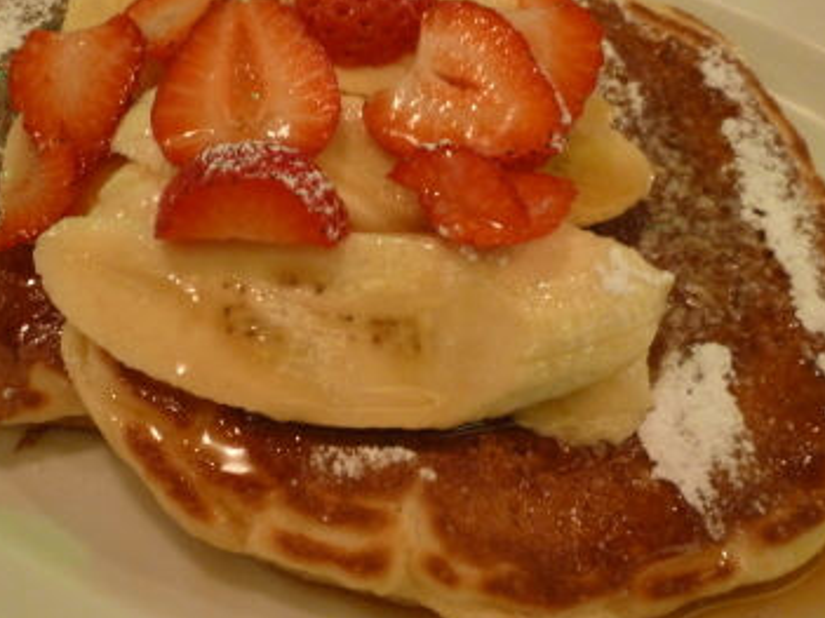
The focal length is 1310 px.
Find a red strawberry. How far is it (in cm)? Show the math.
Location: (468, 90)
Edge pixels: (377, 92), (558, 102)
Span in the image = √((558 − 377)² + (102 − 92)²) = 181 px
Real span ≈ 3.3 cm
Depth = focal length × real span ÷ span in the image = 1310 × 3.3 ÷ 181 = 23.9 cm
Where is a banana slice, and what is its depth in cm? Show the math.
Location: (356, 318)
Edge pixels: (50, 294), (652, 337)
Span in the image = √((652 − 50)² + (337 − 294)²) = 604 px
Real span ≈ 10.5 cm
Depth = focal length × real span ÷ span in the image = 1310 × 10.5 ÷ 604 = 22.8 cm
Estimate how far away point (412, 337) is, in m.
0.228
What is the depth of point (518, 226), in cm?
22.5
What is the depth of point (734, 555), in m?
0.231
